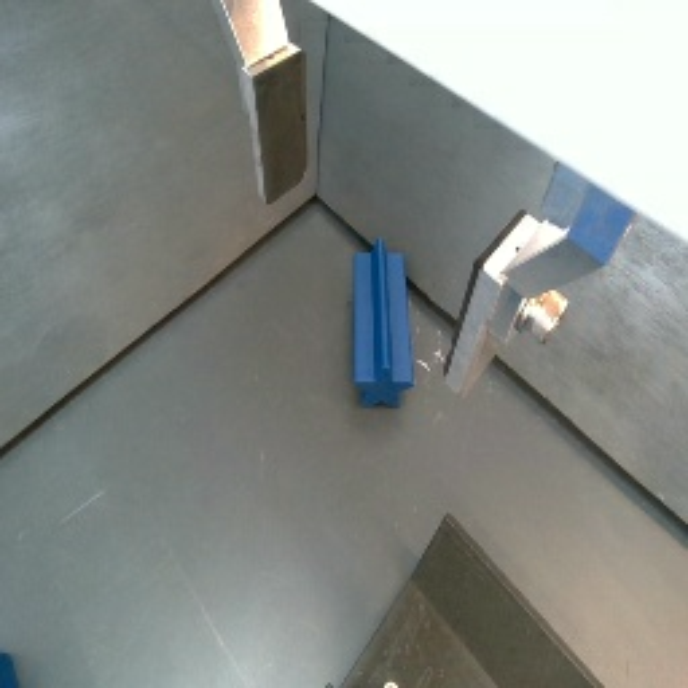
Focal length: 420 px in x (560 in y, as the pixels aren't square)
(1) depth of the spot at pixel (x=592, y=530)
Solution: 11.1 inches or so.
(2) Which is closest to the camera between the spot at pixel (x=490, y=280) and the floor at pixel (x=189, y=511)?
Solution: I'd say the spot at pixel (x=490, y=280).
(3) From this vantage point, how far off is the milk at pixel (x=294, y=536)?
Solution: No milk in view, so I can't say.
